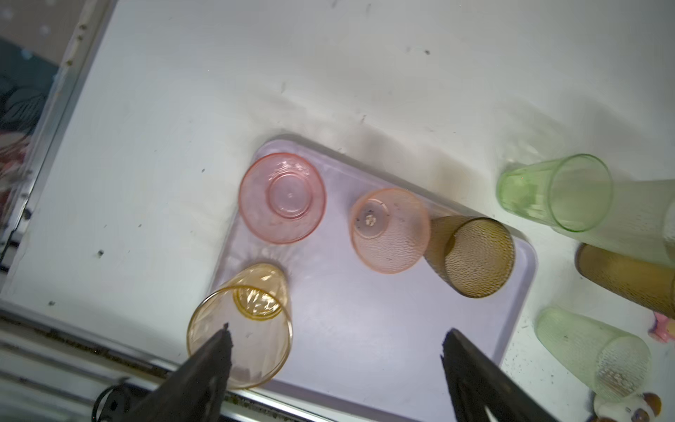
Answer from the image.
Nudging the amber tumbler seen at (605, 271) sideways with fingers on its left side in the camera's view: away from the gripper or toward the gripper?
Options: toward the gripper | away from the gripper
away from the gripper
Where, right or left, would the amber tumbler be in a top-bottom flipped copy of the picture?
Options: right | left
right
